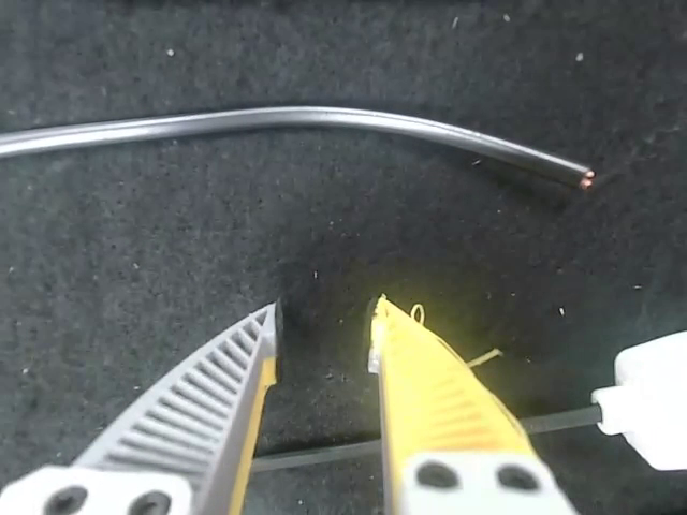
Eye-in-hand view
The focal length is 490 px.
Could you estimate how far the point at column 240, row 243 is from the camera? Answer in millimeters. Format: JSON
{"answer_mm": 119}
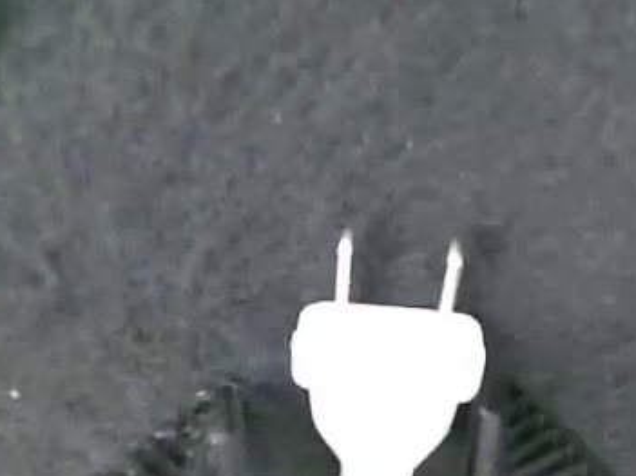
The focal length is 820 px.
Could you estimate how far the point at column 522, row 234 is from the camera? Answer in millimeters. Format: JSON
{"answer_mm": 106}
